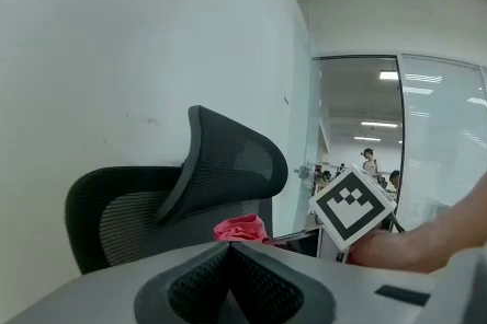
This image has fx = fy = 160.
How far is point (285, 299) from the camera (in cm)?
5.8
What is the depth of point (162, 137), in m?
0.322
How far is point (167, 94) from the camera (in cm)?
31.9
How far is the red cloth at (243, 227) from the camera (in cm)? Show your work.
True size ≈ 7.3 cm
Edge pixels: (218, 225), (266, 230)
Size in the image = √((266 - 218)² + (230 - 225)²) = 48 px
Distance from the camera = focal length · true size / size in the image = 160 · 7.3 / 48 = 24.3 cm
